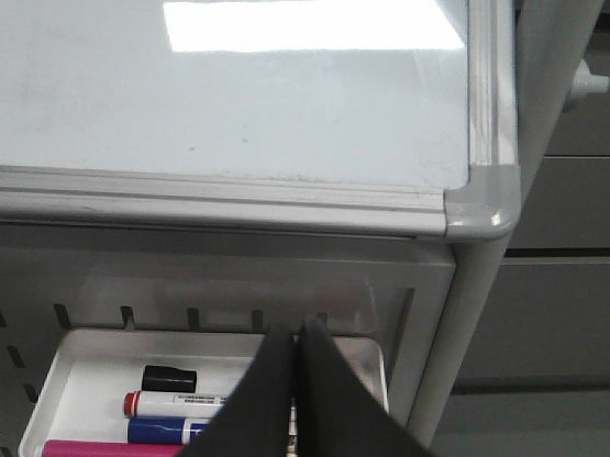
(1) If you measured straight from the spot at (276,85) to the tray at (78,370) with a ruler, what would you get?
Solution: 21.9 centimeters
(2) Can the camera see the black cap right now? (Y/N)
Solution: Y
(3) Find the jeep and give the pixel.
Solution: no jeep in this image
